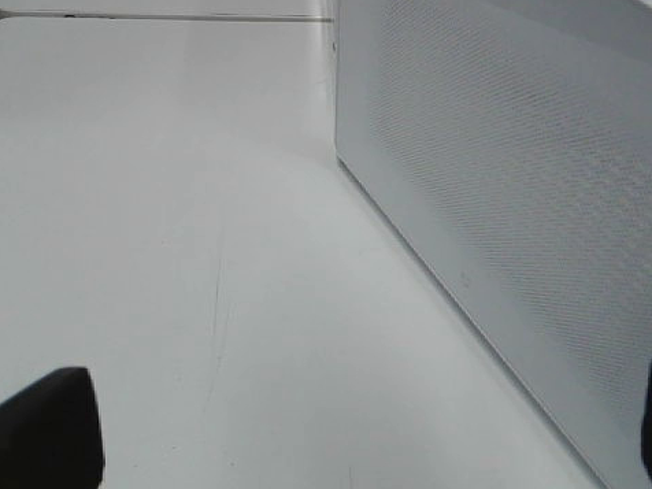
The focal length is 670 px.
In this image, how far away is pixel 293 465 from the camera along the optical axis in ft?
1.281

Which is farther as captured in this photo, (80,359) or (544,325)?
(80,359)

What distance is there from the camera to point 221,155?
557mm

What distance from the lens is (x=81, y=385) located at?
11.6cm

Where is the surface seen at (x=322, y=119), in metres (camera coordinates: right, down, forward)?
(-0.003, -0.109, 0.586)

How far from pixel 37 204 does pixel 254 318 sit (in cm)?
19.7

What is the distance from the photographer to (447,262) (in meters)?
0.442

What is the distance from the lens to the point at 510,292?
38.7 cm

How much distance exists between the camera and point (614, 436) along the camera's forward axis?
35.0 centimetres

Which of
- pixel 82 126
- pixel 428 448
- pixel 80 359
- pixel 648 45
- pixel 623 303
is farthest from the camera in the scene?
pixel 82 126

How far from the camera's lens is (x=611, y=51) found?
0.846 ft

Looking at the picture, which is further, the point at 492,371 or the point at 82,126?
the point at 82,126

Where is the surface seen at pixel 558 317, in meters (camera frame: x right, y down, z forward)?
(0.123, 0.038, 0.354)

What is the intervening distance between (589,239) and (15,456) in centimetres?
27.1

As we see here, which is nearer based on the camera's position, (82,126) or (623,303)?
(623,303)

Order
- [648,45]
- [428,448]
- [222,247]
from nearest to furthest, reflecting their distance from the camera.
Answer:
[648,45], [428,448], [222,247]

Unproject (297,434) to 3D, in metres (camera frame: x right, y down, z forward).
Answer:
(-0.016, 0.111, 0.402)

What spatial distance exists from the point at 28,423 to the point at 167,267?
1.271ft

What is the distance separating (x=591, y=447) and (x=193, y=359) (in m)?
0.241

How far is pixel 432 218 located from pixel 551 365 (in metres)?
0.119

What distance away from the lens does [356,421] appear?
0.406 meters

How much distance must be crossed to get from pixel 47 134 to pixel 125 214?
12.0cm

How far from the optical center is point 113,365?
17.05 inches
